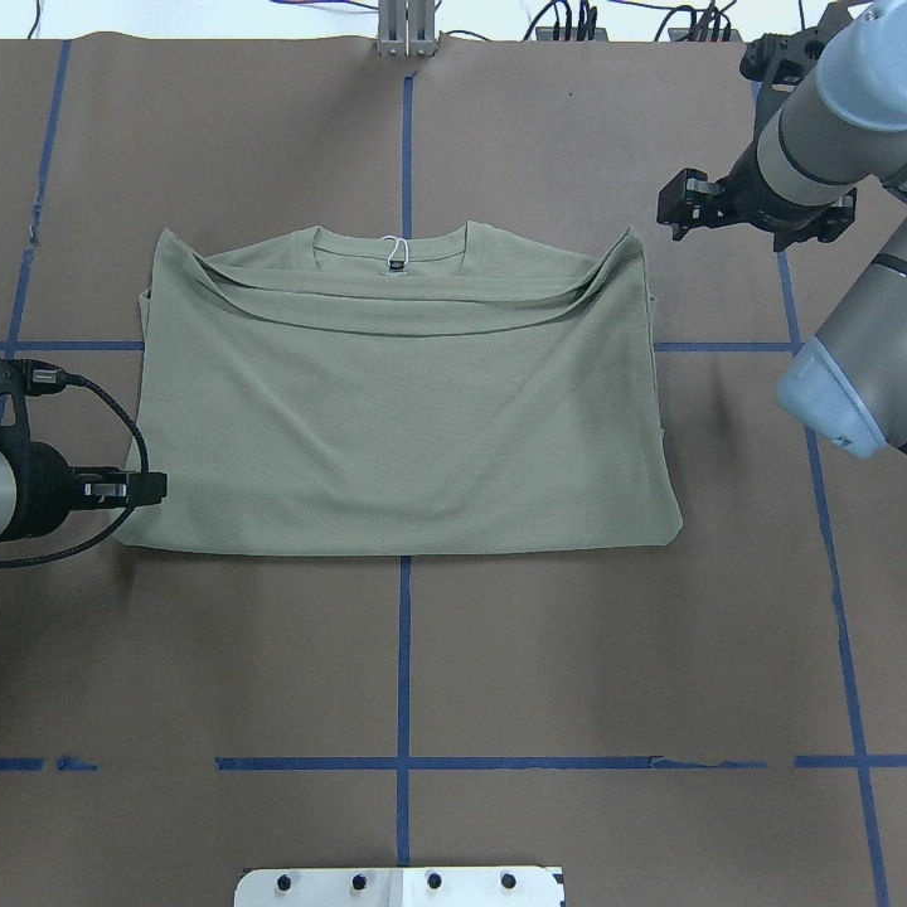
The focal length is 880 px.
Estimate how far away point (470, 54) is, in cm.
103.4
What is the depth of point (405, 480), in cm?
83.5
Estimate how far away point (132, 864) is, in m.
0.727
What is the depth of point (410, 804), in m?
0.745
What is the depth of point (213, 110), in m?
0.998
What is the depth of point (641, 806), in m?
0.748
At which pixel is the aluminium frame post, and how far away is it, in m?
(406, 28), 0.991 m
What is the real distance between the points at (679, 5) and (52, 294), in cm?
89.7
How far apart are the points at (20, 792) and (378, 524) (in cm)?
37.7
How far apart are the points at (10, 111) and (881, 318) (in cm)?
92.6
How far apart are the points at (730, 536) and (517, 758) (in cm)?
28.7
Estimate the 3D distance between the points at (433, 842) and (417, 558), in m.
0.242
